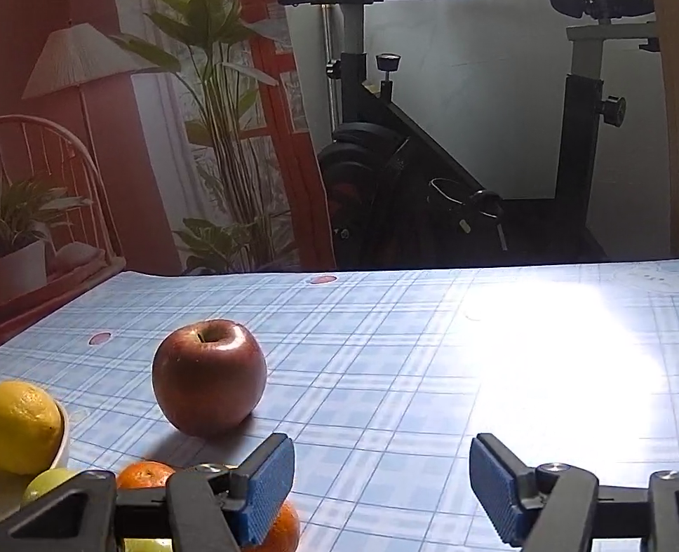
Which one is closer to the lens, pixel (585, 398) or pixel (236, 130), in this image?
pixel (585, 398)

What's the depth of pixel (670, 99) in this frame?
0.435 m

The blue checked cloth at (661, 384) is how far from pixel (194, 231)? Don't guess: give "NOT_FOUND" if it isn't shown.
0.982 m

